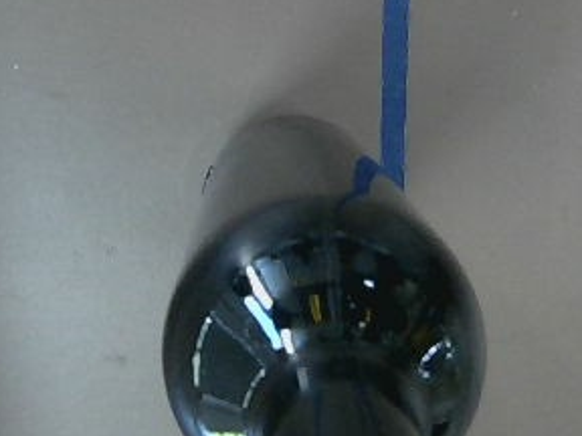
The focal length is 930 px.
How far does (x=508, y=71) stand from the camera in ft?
1.167

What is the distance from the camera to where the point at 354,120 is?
14.06 inches

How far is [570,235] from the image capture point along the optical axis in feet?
1.223

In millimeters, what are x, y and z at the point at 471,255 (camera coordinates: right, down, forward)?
(72, 15, 373)

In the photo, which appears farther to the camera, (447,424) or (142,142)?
(142,142)

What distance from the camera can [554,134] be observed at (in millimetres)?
362

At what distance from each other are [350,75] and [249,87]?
39 mm

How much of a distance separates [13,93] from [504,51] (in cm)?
18.7

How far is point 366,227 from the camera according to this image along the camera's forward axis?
21.0cm

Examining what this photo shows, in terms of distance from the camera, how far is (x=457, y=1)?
1.142 feet

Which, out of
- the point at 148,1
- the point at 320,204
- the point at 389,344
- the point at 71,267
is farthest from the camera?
the point at 71,267

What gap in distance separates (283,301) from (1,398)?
0.223m

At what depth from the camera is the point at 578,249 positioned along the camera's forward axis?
14.74 inches

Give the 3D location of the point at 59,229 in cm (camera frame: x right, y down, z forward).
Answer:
(-9.0, 0.4, 36.4)

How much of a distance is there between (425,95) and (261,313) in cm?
18.1

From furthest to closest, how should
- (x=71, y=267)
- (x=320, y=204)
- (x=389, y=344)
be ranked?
1. (x=71, y=267)
2. (x=320, y=204)
3. (x=389, y=344)

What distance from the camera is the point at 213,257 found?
213mm

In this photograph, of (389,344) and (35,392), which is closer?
(389,344)

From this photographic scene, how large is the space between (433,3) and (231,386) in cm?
20.0

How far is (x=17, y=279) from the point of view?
369mm

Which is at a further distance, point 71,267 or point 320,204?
point 71,267

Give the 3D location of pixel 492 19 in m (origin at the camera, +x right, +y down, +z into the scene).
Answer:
(0.076, -0.075, 0.350)

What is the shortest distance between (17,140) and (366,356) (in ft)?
0.699
